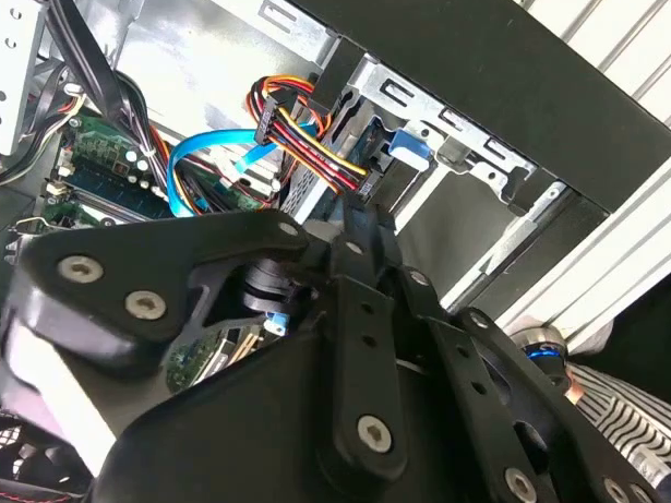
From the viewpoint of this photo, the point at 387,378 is 8 centimeters away.
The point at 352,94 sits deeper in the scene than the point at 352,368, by 15 centimeters.
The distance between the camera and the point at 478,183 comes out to 26 centimeters.
